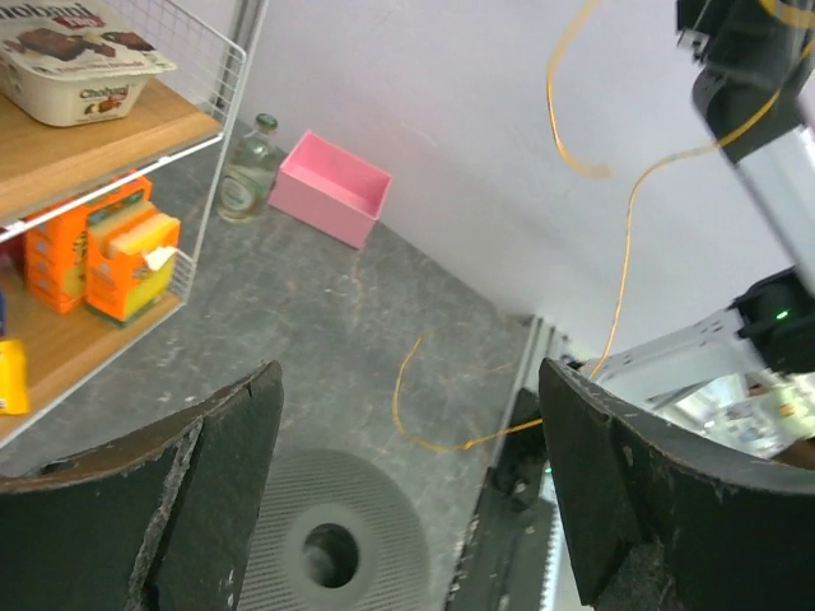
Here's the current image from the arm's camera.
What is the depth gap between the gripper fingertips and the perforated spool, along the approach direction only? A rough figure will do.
9 centimeters

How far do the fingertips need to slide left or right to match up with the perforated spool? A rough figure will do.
9 centimeters to the left

